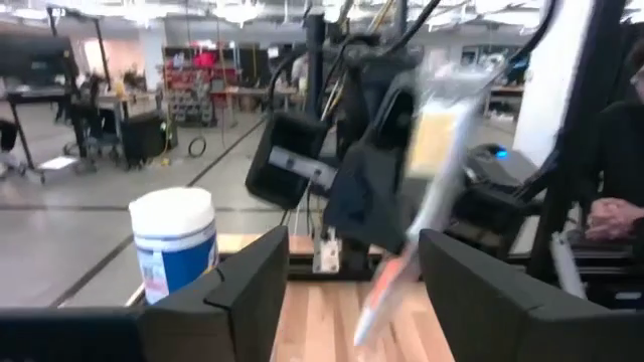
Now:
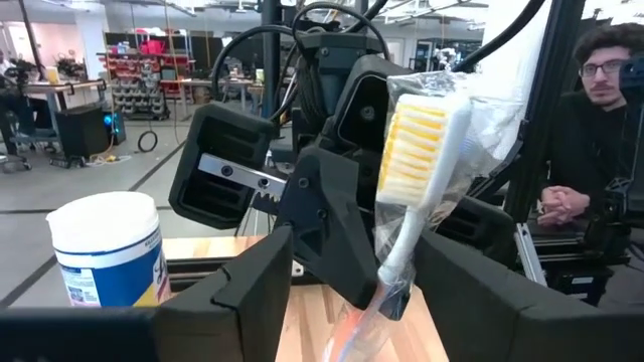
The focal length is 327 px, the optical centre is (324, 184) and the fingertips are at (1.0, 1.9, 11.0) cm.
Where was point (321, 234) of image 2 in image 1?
[364, 212]
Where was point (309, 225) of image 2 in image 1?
[354, 206]
